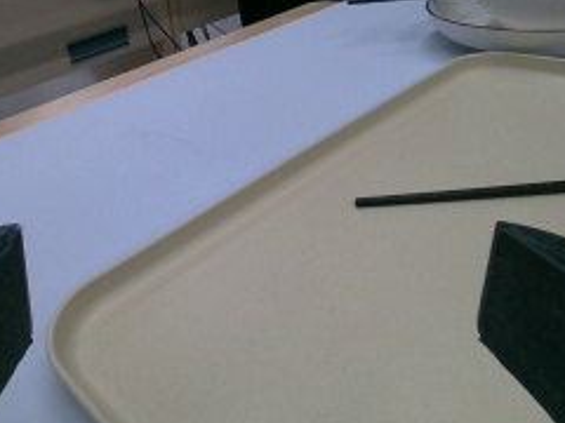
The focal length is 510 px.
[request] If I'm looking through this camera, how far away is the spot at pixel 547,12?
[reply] The spot at pixel 547,12 sits about 0.397 metres away.
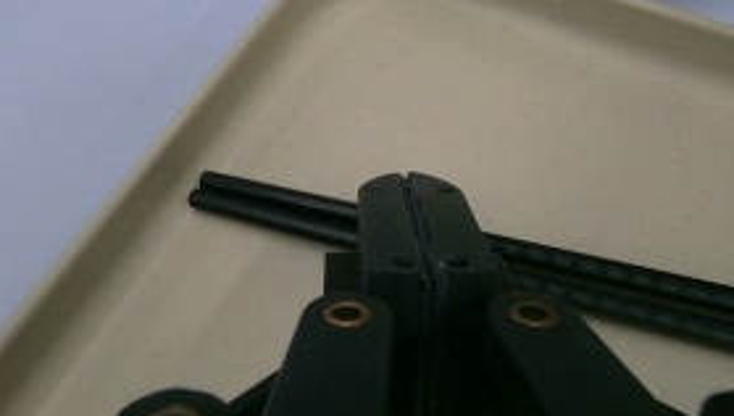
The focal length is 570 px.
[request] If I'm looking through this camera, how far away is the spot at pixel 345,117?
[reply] The spot at pixel 345,117 sits about 0.130 metres away.
